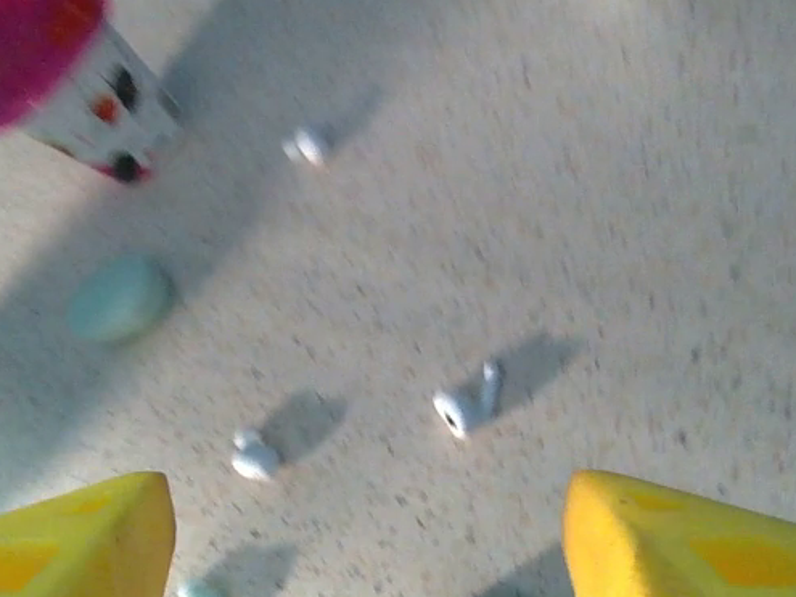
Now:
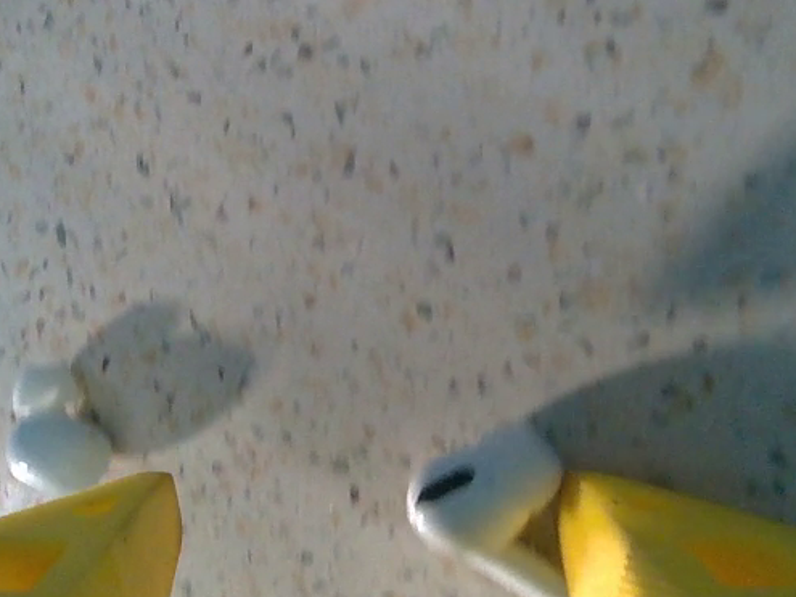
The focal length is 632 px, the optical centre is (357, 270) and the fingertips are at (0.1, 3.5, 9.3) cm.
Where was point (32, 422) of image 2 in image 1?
[248, 445]
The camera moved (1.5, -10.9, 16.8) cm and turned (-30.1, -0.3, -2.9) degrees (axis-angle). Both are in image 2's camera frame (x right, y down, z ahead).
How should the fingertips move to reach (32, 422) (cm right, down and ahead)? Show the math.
Match in image 1: (248, 445)
Lens distortion: small
Without the rotation = (248, 445) rotated by (30.1, 0.3, 2.9) degrees = (252, 99)
Parallax in y = 99 - 422 = -323 px
Pixels from centre = 99 - 270 = -171 px
Depth = (focal length * move down - pixels from centre * move ahead) / parallax = (632 * (-10.9) - (-171) * 16.8) / (-323) = (-6888.8 - (-2872.8)) / (-323) = -4016 / (-323) = 12.4 cm
Right of the camera = (x - centre x) * depth / focal length = (32 - 357) * 12.4 / 632 = -6.4 cm
Down from the camera = (y - centre y) * depth / focal length = (422 - 270) * 12.4 / 632 = 3.0 cm
From the fingertips = (right, down, depth) - fingertips = (-6.4, 3.0, 12.4) - (0.1, 3.5, 9.3) = (-6.5, -0.5, 3.1) cm
Between the fingers? no
